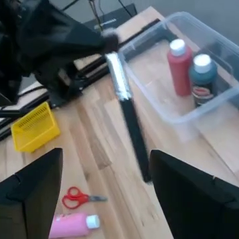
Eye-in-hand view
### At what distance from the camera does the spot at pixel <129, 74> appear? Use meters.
About 0.499 m.

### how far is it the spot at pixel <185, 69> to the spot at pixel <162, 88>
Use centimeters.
About 14.1 cm.

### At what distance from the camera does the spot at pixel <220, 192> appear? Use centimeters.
About 6.9 cm.

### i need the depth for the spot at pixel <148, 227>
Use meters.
About 0.470 m.

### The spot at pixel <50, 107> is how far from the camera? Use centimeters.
About 73.5 cm.

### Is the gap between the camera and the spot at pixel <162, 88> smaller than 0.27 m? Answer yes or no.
No.

